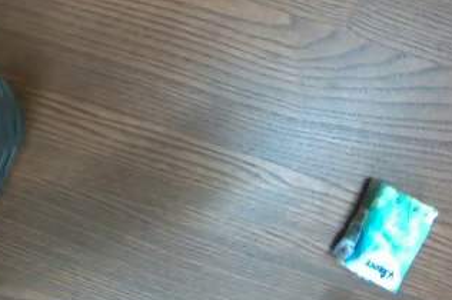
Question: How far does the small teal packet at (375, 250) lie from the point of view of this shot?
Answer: roughly 35.5cm

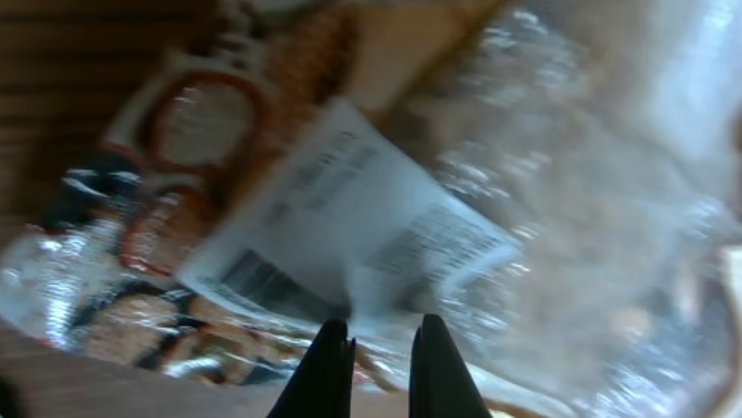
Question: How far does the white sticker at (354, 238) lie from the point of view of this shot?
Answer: roughly 9.6cm

